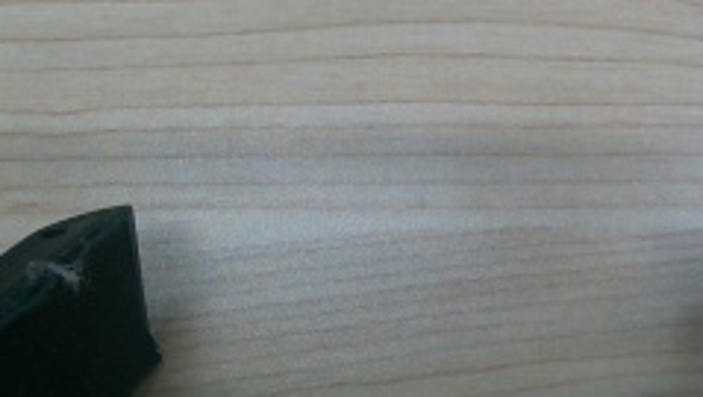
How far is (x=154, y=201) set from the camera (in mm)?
106

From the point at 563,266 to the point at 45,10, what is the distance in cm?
10.6

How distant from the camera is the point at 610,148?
0.107 metres

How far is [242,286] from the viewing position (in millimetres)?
99

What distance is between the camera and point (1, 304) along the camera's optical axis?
6.2cm

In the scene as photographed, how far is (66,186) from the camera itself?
0.355 ft

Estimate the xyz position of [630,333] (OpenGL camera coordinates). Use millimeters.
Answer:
(42, -20, -93)

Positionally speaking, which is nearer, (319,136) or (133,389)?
(133,389)

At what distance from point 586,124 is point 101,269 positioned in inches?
3.17

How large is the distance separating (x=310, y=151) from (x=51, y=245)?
0.047 m

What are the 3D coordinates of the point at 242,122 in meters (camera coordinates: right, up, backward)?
(-0.019, 0.013, -0.112)

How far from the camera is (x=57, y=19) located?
4.89 inches

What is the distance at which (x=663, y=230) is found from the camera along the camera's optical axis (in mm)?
100

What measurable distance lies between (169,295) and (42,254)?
30 mm

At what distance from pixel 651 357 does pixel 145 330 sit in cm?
7.2

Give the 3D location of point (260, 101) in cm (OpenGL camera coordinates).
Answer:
(-1.6, 1.7, -11.4)

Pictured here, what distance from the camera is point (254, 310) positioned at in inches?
3.83

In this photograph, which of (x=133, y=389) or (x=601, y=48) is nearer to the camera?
(x=133, y=389)

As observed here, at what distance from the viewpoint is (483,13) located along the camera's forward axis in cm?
12.1

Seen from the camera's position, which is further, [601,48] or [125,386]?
[601,48]
